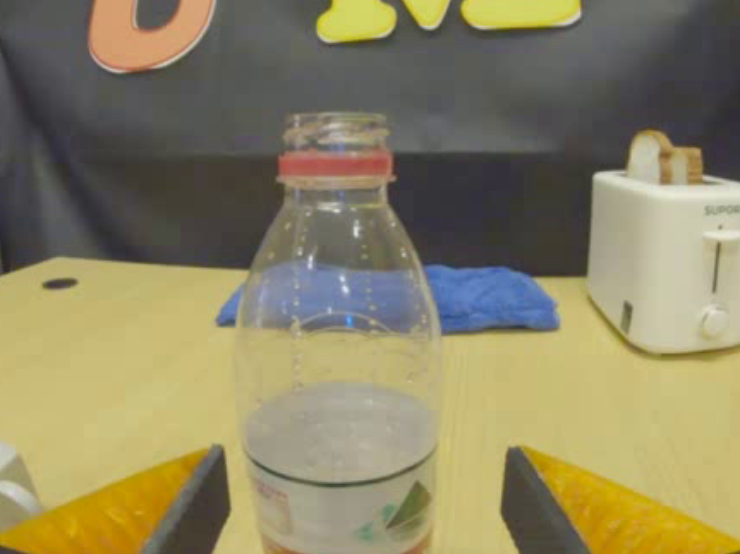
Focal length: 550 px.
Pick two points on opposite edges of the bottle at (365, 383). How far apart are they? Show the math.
Physical size ≈ 5.7 cm
Edges: (237, 383), (438, 383)
Apparent size = 438 - 237 = 201 px
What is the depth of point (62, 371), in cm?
44.8
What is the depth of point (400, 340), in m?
0.144
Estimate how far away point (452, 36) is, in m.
0.691
